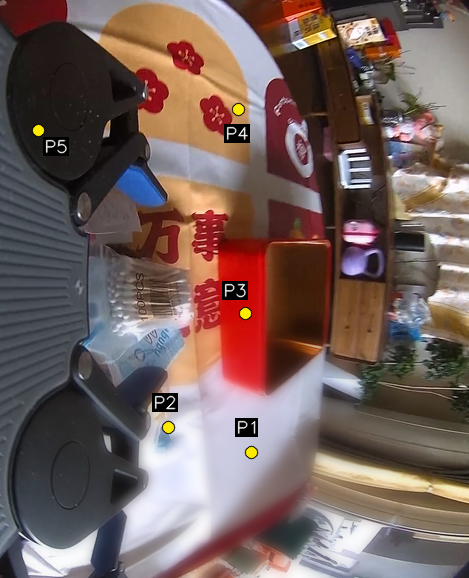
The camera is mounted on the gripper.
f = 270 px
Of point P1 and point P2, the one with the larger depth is point P1.
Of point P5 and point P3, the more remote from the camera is point P3.
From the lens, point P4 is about 11.5 inches away.
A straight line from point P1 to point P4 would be 20.6 inches long.
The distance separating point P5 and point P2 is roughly 11.2 inches.
